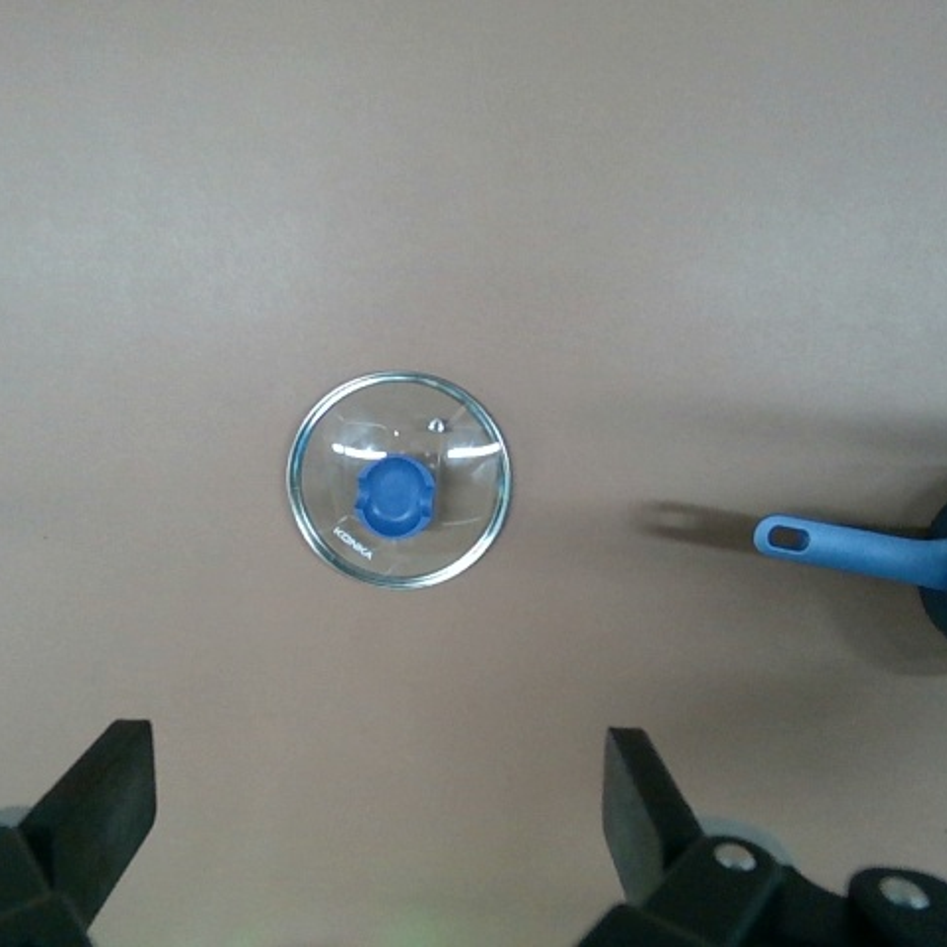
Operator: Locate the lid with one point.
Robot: (399, 484)
